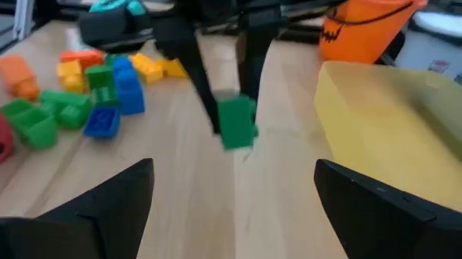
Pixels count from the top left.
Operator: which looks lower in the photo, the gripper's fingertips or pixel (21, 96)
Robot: The gripper's fingertips.
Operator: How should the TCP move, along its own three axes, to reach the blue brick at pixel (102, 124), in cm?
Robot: 14.3 centimetres to the left, then 4.9 centimetres down, then 18.8 centimetres forward.
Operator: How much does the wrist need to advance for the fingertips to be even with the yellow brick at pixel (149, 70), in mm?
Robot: 311 millimetres.
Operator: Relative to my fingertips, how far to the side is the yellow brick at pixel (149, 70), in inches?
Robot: 4.4 inches to the left.
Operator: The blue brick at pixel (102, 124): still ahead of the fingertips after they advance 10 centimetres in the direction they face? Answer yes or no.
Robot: Yes.
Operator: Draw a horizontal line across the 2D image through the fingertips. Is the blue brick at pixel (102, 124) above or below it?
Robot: Above.
